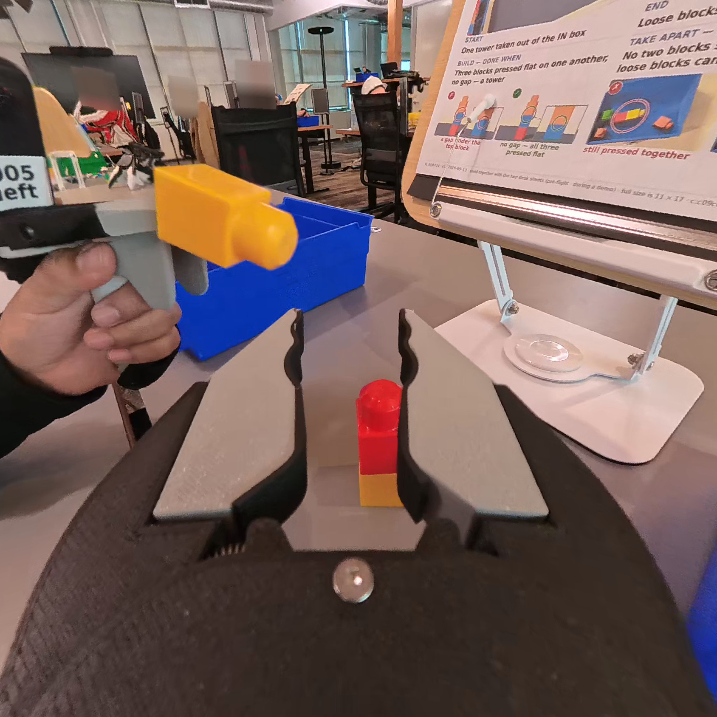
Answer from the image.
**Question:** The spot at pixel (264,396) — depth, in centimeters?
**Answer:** Depth: 8.8 cm.

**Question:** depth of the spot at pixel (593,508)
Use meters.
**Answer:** It's roughly 0.066 m from the lens.

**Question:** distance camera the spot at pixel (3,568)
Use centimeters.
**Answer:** 22.0 cm from the camera.

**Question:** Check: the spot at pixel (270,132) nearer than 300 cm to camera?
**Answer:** Yep.

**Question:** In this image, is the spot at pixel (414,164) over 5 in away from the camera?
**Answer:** Yep.

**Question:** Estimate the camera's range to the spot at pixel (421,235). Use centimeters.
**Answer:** It's about 69.3 cm away.

